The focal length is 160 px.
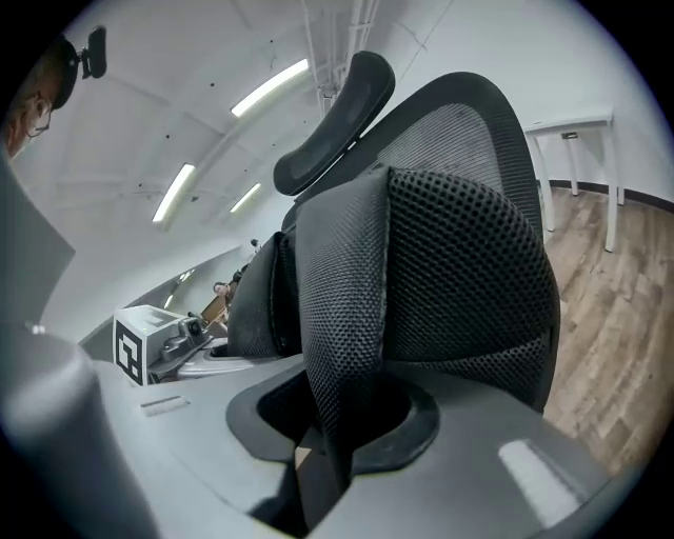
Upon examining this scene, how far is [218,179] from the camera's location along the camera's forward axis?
10.624 ft

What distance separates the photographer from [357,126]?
211 millimetres

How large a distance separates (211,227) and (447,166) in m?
6.164

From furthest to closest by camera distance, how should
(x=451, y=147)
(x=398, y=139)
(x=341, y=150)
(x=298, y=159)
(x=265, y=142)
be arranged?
1. (x=265, y=142)
2. (x=298, y=159)
3. (x=341, y=150)
4. (x=398, y=139)
5. (x=451, y=147)

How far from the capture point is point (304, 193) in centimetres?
36.3

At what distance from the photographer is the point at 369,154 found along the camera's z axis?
0.230m

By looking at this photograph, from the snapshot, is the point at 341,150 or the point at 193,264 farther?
the point at 193,264

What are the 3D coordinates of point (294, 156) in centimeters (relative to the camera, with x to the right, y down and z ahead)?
(-10.8, -29.8, 34.9)

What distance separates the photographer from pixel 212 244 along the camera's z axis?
164.58 inches

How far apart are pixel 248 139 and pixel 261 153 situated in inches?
31.67

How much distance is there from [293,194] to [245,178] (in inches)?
205.93

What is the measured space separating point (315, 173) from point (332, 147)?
65mm

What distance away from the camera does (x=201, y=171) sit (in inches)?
95.87

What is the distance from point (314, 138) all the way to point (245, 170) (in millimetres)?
5015

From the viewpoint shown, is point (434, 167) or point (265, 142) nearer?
point (434, 167)

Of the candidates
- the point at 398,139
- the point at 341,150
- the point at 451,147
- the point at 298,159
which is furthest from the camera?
the point at 298,159

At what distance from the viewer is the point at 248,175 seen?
156.44 inches

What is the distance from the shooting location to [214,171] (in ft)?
9.363

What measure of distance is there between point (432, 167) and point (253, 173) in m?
5.473

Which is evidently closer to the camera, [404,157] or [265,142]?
[404,157]

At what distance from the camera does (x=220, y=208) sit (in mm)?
4338

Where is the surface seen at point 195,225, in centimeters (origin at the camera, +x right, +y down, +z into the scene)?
(-429.8, -141.2, 381.2)

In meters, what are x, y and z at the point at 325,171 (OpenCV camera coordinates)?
(-0.022, -0.212, 0.301)
